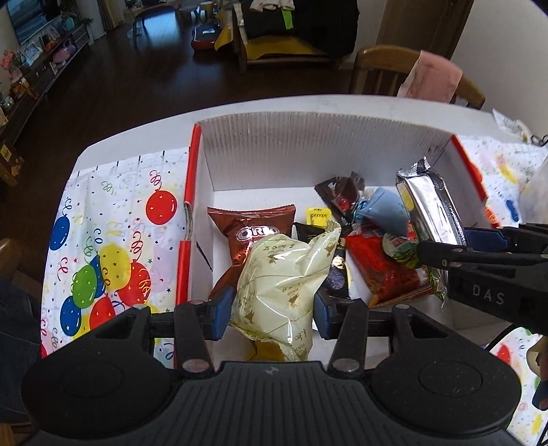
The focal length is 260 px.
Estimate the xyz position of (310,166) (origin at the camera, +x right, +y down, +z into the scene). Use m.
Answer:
(0.043, -0.069, 0.276)

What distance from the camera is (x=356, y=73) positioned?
57.3 centimetres

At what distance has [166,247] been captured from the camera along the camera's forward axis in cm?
26.9

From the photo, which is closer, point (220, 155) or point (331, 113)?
point (331, 113)

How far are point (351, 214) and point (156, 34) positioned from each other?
3.41 m

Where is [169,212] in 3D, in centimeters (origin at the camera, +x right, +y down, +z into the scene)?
(-12.1, -1.9, 28.9)

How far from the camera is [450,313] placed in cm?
23.5

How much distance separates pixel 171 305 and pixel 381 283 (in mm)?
211

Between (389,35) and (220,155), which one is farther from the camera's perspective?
(389,35)

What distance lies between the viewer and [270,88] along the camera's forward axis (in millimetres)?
1565

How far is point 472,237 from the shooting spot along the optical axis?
16.0 cm

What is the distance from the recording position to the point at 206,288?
0.700ft

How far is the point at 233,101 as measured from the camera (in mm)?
1505

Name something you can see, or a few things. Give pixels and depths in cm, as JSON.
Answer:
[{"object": "cream-yellow snack bag", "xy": [284, 282], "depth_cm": 12.4}, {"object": "brown Oreo pack", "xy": [253, 229], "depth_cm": 22.4}, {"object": "blue pack", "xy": [384, 209], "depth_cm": 25.8}, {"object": "red pack", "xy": [381, 268], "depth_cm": 23.3}]

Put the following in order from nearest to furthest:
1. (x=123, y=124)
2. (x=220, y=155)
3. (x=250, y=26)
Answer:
1. (x=220, y=155)
2. (x=250, y=26)
3. (x=123, y=124)

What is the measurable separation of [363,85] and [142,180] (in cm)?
62.3

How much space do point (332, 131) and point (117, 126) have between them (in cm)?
172.1

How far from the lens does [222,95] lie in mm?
1534
